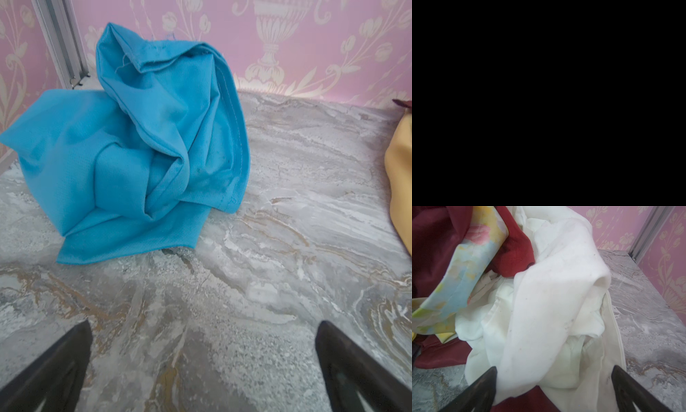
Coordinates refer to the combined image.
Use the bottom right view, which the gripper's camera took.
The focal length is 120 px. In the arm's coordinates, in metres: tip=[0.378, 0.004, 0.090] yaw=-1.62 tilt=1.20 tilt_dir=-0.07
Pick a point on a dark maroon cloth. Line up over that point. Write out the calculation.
Dark maroon cloth: pixel (424, 250)
Spot straight below the gripper: (549, 389)
Gap right in the picture ≈ -0.121 m
Gap up in the picture ≈ 0.084 m
Picture right, in the arm's axes = (cos(yaw), sin(yaw)) = (cos(-1.62), sin(-1.62)) = (-0.049, -0.999)
Picture up, in the arm's axes = (-sin(yaw), cos(yaw)) = (0.999, -0.049)
Move = gap right × picture right + gap up × picture up = -0.121 × (-0.049, -0.999) + 0.084 × (0.999, -0.049) = (0.090, 0.117) m
New position = tip + move = (0.378, 0.004) + (0.090, 0.117) = (0.468, 0.121) m
Length of the move = √(0.090² + 0.117²) = 0.148 m
Lined up before the move (within 0.02 m)? 0.148 ≥ 0.02, so no
